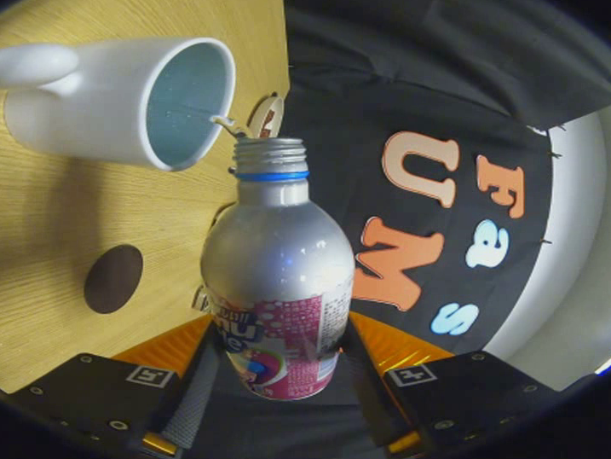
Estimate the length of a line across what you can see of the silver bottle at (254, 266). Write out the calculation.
Physical size ≈ 5.8 cm
Endpoints: (201, 260), (353, 277)
Size in the image = √((353 - 201)² + (277 - 260)²) = 153 px
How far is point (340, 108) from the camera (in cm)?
92.1
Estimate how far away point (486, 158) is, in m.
0.859
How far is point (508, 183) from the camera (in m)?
0.847
